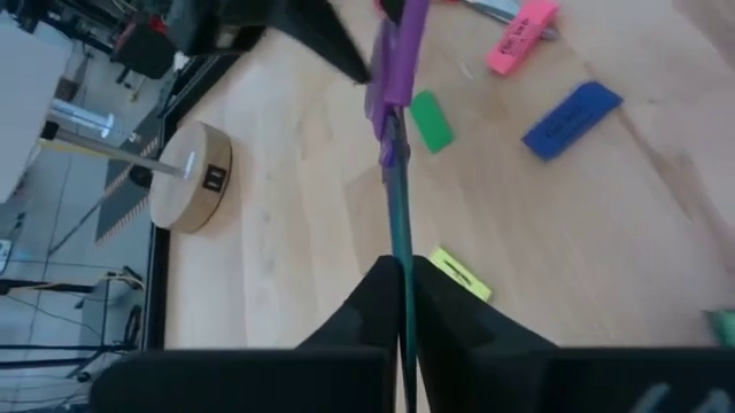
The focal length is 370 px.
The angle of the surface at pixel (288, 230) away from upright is 90°.
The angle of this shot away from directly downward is 42°.
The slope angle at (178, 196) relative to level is 2°.
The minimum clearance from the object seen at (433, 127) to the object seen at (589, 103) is 2.0 inches.
